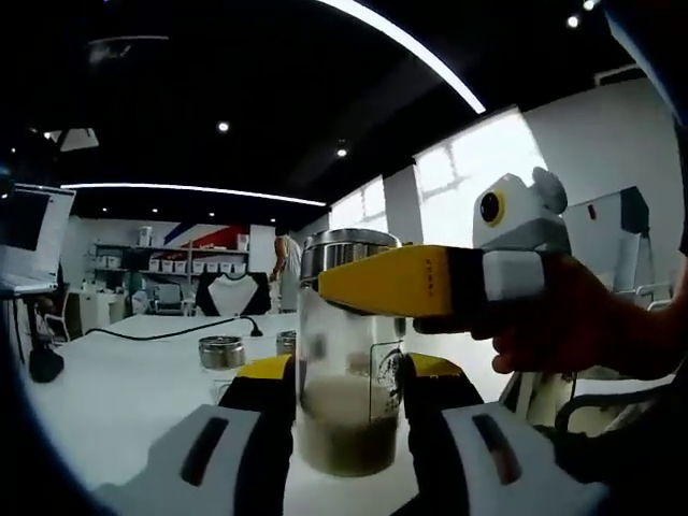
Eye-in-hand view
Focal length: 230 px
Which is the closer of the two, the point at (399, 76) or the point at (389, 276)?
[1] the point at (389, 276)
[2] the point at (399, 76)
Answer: 1
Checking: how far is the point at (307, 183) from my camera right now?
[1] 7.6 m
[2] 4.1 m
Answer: 2
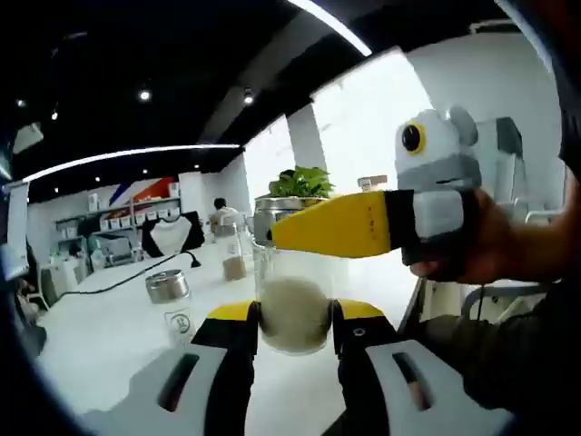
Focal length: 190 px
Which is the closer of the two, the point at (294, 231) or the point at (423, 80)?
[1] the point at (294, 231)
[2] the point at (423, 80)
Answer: 1
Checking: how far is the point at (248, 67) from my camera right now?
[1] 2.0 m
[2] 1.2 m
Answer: 1
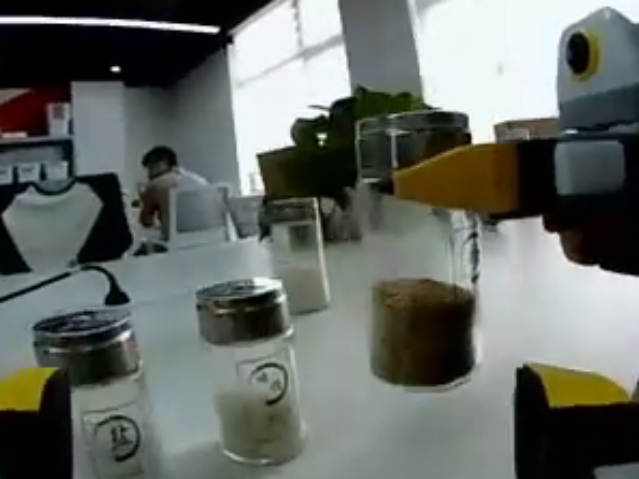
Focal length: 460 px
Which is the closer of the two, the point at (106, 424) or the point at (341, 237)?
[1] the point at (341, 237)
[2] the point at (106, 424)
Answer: 2
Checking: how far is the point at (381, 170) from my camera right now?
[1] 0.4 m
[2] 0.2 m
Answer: 2
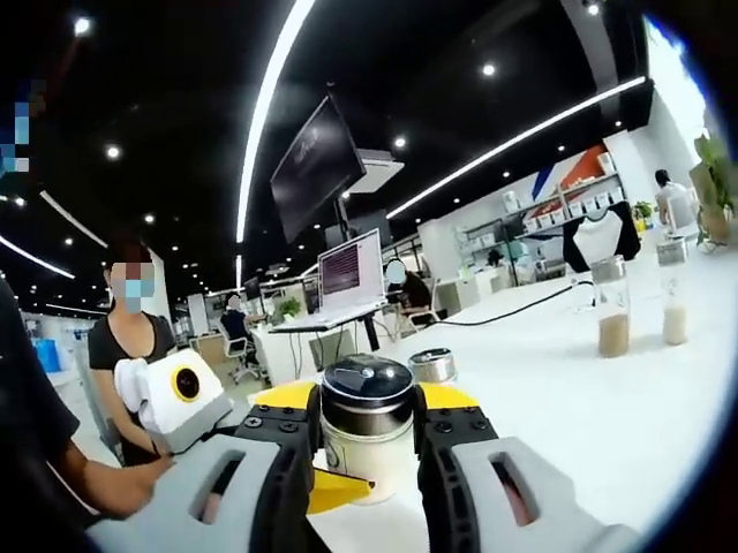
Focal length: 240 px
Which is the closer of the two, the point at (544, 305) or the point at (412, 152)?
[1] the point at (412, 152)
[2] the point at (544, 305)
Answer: 2
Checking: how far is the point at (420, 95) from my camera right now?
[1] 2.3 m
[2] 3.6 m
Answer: 1
